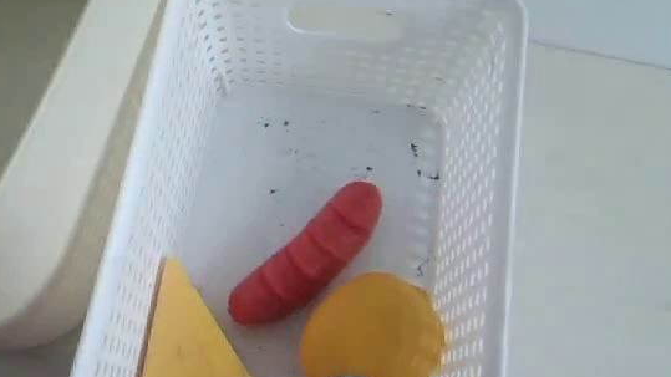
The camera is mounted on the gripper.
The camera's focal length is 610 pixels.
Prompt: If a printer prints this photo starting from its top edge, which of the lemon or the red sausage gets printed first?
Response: the red sausage

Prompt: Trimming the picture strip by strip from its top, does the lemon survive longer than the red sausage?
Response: yes

